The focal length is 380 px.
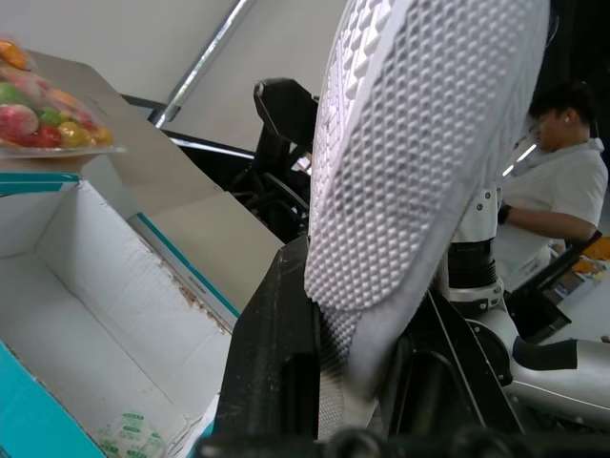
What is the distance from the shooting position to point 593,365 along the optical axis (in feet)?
0.981

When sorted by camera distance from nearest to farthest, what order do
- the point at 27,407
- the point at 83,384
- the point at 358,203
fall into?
the point at 358,203 < the point at 27,407 < the point at 83,384

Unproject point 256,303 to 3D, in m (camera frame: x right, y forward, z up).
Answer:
(-0.008, 0.065, -0.013)

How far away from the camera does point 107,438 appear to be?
25.5 centimetres

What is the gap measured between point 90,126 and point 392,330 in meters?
0.550

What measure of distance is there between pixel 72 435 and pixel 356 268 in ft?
0.640

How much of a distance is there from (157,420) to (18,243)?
185mm

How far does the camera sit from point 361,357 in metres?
0.063

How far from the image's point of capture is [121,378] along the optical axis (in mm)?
294

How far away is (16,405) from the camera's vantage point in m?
0.176

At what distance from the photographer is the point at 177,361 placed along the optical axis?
0.302 meters

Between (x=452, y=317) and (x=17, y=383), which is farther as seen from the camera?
(x=17, y=383)

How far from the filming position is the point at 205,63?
1007 millimetres

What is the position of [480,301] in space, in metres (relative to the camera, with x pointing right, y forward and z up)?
(0.148, 0.313, -0.059)

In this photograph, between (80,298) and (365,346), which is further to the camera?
(80,298)

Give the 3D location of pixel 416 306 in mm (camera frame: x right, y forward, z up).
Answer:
(17, 58, -12)

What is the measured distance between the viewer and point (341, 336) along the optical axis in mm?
63

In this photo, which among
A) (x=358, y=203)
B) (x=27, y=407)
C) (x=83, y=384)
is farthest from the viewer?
(x=83, y=384)

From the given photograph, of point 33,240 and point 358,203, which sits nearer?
point 358,203

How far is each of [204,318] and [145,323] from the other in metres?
0.054

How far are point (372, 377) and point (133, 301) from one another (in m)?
0.288

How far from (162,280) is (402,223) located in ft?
0.913

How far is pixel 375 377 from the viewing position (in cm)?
6.5
